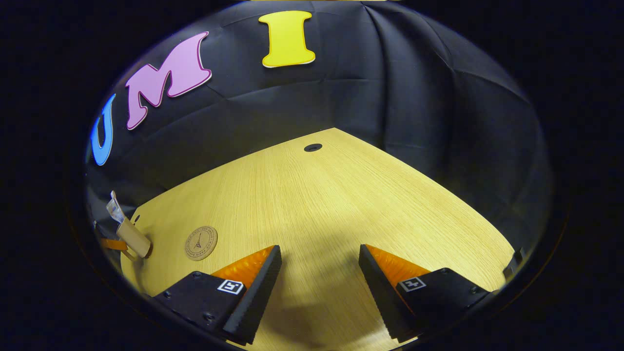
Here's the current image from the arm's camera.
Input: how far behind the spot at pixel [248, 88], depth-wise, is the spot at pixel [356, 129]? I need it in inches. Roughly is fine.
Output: Depth difference is 7 inches.
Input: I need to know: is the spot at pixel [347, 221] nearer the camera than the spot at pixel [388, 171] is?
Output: yep
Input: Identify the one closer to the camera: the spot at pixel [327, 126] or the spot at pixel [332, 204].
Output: The spot at pixel [332, 204] is nearer the lens.
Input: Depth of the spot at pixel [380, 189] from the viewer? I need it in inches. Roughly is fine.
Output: Roughly 9 inches from the viewpoint.
